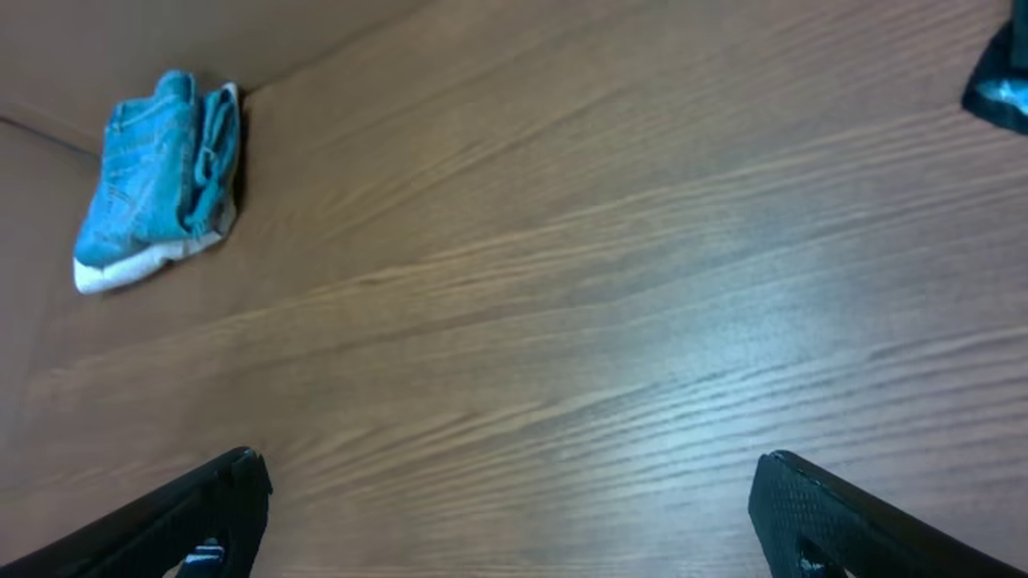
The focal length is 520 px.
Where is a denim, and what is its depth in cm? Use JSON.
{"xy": [172, 129], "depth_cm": 69.6}
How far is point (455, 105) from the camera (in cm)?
59.3
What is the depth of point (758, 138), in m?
0.420
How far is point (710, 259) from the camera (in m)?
0.406
